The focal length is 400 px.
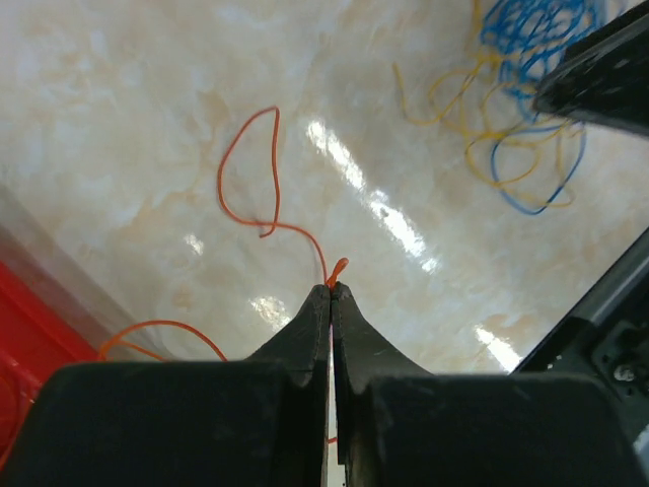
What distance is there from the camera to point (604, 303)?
0.312 meters

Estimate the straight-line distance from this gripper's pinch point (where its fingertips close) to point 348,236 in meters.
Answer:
0.108

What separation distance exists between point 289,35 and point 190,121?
3.03 inches

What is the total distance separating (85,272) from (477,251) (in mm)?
248

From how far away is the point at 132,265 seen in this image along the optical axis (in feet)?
0.736

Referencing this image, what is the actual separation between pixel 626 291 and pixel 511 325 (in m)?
0.106

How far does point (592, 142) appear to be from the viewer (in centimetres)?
29.3

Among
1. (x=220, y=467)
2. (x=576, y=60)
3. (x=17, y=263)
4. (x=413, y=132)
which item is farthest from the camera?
(x=413, y=132)

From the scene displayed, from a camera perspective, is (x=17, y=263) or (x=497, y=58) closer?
(x=17, y=263)

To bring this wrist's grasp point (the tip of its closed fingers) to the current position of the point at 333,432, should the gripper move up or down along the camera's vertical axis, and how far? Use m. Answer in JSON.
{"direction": "down", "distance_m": 0.019}

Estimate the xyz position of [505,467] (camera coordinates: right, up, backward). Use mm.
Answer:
(13, -16, -29)

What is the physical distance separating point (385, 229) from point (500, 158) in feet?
0.320

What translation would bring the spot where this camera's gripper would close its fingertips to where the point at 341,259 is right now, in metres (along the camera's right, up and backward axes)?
(0.006, 0.010, -0.104)

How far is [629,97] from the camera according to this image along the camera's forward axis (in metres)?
0.128

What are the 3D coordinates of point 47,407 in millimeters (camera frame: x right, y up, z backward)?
(-23, -13, -32)

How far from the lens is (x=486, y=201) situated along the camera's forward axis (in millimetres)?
276

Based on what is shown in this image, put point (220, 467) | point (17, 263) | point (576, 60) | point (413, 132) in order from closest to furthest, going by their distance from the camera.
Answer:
point (220, 467) < point (576, 60) < point (17, 263) < point (413, 132)

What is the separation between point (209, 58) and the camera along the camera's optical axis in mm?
222

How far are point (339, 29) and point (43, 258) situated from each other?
0.213m

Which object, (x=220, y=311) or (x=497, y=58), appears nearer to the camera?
(x=220, y=311)

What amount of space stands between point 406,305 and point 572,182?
6.20 inches

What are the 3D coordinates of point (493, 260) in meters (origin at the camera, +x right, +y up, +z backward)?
(0.117, -0.012, -0.283)

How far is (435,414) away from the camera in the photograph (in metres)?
0.031

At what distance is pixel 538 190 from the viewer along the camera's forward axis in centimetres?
28.6

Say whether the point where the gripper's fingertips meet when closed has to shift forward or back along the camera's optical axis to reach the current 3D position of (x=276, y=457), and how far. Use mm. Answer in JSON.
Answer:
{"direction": "back", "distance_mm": 112}

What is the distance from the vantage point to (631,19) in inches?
4.85
